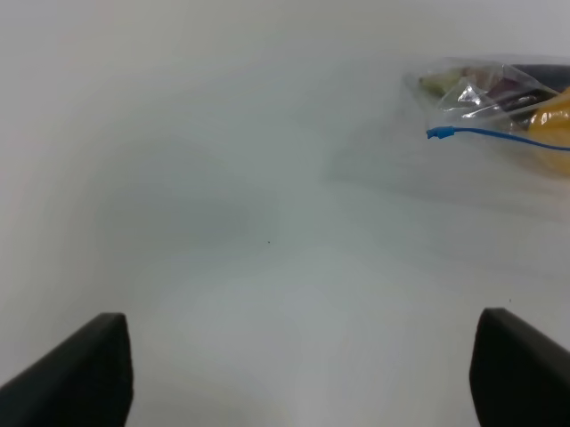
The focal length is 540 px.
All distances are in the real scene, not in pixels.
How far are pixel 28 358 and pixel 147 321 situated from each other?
0.268 ft

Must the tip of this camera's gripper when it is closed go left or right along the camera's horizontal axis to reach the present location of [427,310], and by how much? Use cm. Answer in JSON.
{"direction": "right", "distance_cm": 10.2}

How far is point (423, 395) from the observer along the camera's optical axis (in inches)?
14.85

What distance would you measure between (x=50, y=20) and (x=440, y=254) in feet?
1.53

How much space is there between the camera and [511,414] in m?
0.11

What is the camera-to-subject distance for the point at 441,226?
1.534 feet

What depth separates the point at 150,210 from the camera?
1.499 ft

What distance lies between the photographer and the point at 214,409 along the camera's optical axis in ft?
1.19

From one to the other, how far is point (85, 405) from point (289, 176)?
0.40m

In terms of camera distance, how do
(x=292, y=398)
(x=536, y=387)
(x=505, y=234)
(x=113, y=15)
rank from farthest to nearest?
(x=113, y=15) → (x=505, y=234) → (x=292, y=398) → (x=536, y=387)

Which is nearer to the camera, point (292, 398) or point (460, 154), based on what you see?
point (292, 398)

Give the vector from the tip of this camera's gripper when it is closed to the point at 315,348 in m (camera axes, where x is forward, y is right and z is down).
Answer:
(0.269, 0.015, 0.065)

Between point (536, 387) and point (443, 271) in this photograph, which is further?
point (443, 271)

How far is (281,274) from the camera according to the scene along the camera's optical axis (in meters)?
0.43

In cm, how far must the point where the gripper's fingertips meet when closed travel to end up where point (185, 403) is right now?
26.9

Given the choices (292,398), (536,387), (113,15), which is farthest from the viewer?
(113,15)

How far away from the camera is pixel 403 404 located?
0.37 m

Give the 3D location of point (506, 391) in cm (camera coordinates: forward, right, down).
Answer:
(10.8, 4.3, 3.5)

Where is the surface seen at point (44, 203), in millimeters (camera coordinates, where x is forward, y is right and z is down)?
(453, -204, -11)

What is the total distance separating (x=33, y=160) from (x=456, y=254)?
1.222 ft

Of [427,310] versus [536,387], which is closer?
[536,387]

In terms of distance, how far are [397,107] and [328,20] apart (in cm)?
13.6

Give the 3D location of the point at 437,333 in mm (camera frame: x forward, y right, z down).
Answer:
(406, 110, 87)

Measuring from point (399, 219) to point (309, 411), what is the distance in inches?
7.24

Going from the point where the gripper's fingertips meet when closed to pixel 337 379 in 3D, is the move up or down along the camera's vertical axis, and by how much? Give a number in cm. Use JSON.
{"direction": "down", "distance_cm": 8.4}

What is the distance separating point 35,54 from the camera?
1.799 ft

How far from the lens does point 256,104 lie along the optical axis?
536 mm
